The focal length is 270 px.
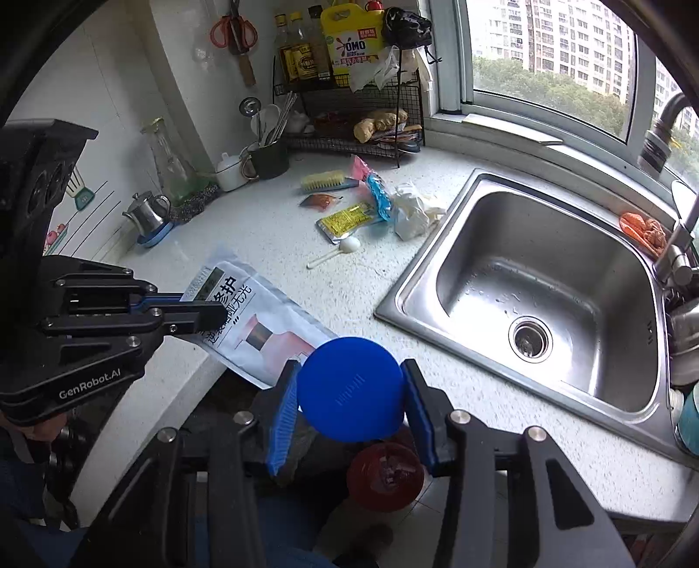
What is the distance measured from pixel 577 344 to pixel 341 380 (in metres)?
0.54

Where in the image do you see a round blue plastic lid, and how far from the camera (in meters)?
(349, 389), 0.099 meters

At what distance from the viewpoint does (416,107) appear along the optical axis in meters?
0.47

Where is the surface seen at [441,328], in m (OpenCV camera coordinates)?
(0.092, 0.033, 0.264)

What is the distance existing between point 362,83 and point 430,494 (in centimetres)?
112.8

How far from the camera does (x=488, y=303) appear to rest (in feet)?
1.58

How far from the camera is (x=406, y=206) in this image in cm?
34.4

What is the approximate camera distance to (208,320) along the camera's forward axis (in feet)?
0.47

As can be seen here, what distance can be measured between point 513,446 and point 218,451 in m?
0.09

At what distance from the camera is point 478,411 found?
206mm

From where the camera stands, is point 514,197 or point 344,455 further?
point 344,455

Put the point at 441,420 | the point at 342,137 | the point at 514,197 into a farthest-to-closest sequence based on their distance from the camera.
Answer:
the point at 342,137, the point at 514,197, the point at 441,420

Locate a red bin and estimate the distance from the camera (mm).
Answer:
[384, 476], 687 mm

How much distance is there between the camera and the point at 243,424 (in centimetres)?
7.0

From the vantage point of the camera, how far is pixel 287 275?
34.9cm

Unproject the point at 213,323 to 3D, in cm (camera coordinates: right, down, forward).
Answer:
(-8.5, 1.7, 14.7)

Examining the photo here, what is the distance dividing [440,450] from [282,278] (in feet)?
1.04

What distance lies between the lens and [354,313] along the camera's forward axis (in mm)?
295

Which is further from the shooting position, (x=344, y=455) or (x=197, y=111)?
(x=344, y=455)
